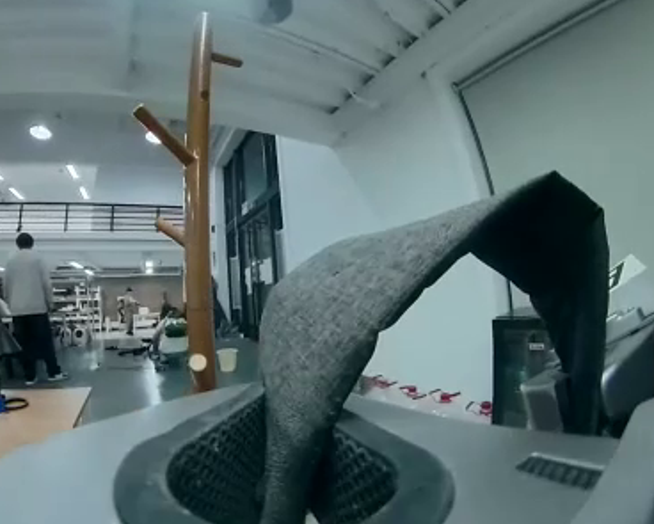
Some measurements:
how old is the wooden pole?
Can't tell its age from a photo.

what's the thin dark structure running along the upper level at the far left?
a railing

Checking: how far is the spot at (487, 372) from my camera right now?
1.61 m

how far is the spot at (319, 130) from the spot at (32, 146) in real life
5.30 m

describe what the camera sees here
A piece of dark grey fabric sticks up from a grey surface with a black mesh-textured part, with a wooden pole with pegs and a large white-walled room with people behind it.

